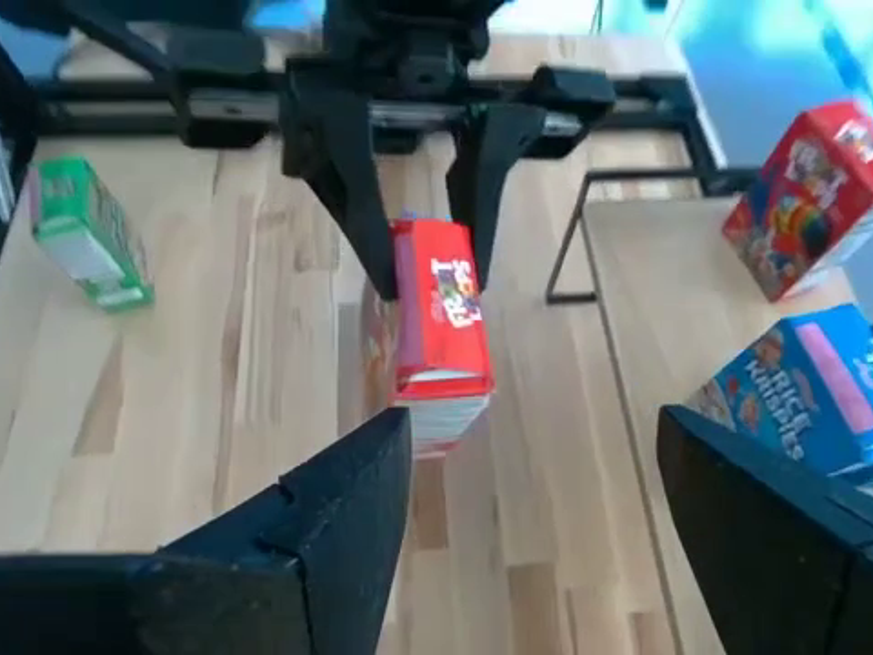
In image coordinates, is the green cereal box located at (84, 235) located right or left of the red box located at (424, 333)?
Left.
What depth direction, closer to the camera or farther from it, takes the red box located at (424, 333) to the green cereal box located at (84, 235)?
Farther.
